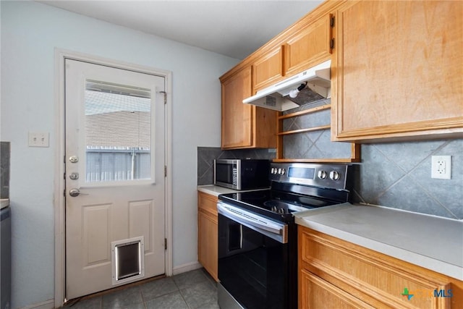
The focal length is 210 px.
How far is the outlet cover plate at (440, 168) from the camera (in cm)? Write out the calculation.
Opposite edges: (441, 155), (441, 179)
Physical size ≈ 12.2 cm
Apparent size = 179 − 155 = 24 px
Depth = focal length × physical size / apparent size = 210 × 12.2 / 24 = 106.8 cm
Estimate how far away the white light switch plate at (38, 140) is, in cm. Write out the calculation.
Opposite edges: (28, 139), (49, 139)
Physical size ≈ 16.3 cm
Apparent size = 49 − 28 = 21 px
Depth = focal length × physical size / apparent size = 210 × 16.3 / 21 = 163.0 cm
